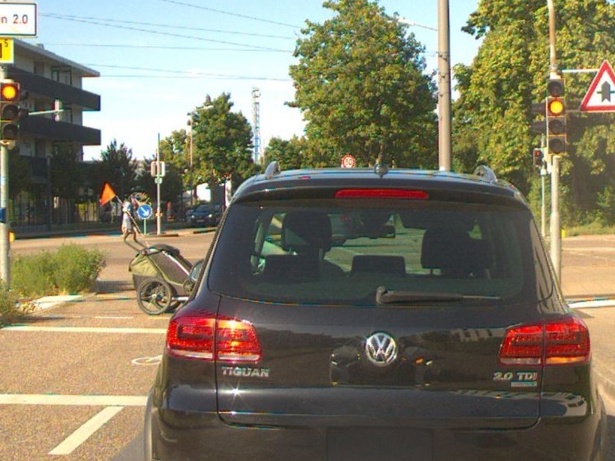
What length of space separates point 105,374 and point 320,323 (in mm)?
7530

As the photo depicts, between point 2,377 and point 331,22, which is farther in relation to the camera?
point 331,22

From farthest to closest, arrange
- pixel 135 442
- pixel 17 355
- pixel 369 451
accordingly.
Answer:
pixel 17 355, pixel 135 442, pixel 369 451

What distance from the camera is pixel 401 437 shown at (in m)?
4.76

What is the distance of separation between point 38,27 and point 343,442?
52.1 ft

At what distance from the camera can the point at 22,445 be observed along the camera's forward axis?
8.47 meters

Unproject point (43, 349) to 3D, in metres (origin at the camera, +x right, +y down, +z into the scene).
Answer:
(-2.72, 1.17, 13.74)

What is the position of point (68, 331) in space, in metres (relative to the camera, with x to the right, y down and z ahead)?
(-2.82, 1.13, 15.65)

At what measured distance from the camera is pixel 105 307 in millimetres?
19301

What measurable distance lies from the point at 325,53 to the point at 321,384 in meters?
64.1

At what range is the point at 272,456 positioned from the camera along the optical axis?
469 cm

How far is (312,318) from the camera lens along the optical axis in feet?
15.2

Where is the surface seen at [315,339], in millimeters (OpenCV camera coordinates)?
(33, 372, 4682)

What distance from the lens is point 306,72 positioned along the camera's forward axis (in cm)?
7035

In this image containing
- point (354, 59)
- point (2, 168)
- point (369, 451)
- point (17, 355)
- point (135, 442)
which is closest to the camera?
point (369, 451)

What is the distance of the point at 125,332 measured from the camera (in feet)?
51.4

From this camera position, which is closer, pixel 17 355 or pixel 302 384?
pixel 302 384

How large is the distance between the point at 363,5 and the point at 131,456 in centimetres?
6193

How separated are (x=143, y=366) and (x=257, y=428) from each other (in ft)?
25.9

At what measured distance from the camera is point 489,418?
4.59 meters

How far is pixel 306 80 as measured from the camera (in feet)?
230

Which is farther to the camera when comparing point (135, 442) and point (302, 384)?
point (135, 442)

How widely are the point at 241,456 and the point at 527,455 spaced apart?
3.33ft
